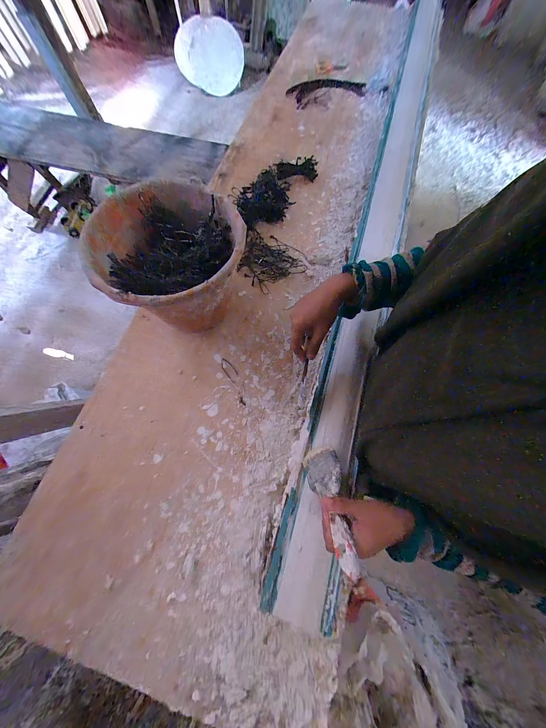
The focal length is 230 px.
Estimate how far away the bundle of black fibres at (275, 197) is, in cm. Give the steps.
Endpoints: (243, 220), (314, 158)
Physical size ≈ 27.6 cm
Size in pixels = √((314 - 243)² + (220 - 158)²) = 94 px
Depth = focal length · physical size / size in pixels = 230 · 27.6 / 94 = 67.5 cm
